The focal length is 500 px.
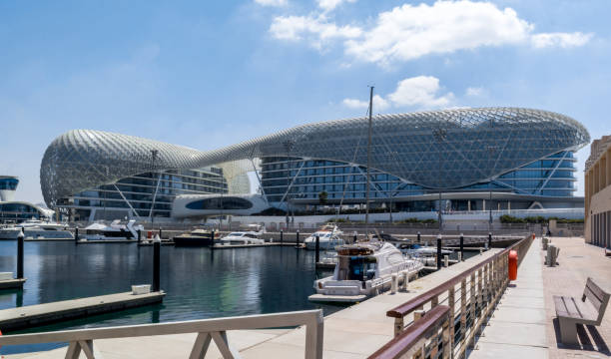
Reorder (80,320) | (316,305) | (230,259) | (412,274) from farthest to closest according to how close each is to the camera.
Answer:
(230,259), (412,274), (316,305), (80,320)

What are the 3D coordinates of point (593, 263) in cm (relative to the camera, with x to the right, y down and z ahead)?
(1560, 457, 2703)

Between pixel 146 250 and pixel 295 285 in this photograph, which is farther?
pixel 146 250

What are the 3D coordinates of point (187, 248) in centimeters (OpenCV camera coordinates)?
(-1708, 1002, 7206)

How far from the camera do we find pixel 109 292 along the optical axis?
31.3 meters

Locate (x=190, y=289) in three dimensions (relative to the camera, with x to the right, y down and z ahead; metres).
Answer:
(-7.53, 7.21, 32.59)

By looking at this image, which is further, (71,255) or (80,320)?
(71,255)

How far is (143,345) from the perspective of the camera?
10.6 metres

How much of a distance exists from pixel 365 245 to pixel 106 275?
21.8 metres

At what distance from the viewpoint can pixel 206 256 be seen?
192ft

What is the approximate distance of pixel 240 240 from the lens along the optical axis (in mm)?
76125

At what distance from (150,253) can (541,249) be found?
44.7 m

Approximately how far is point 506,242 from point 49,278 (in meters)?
56.4

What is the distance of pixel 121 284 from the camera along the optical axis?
114 ft

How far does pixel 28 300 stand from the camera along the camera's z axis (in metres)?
28.3

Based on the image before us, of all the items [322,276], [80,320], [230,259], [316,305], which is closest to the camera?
[80,320]

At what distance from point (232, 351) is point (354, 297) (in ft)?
70.2

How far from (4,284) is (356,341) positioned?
1118 inches

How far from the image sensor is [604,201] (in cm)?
4088

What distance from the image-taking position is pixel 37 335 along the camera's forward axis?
5156mm

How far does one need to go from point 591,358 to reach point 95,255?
58.9 meters

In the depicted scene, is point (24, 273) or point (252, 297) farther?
point (24, 273)

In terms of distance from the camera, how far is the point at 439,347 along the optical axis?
8.86 m
